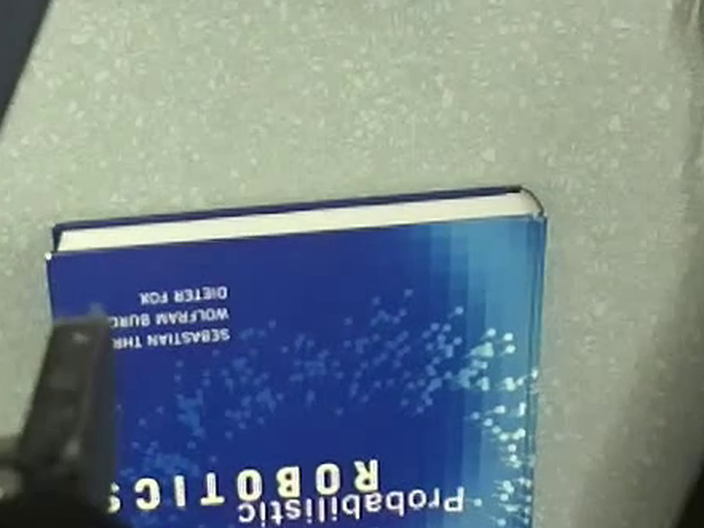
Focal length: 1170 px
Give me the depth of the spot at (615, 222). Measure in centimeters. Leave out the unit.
55.8
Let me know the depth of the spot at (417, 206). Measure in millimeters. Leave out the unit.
525
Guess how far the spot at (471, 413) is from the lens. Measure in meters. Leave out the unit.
0.560
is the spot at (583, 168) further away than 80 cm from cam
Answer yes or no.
No.
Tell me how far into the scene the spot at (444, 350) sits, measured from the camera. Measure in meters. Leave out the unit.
0.542
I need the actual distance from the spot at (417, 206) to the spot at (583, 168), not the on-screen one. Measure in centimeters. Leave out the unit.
7.8
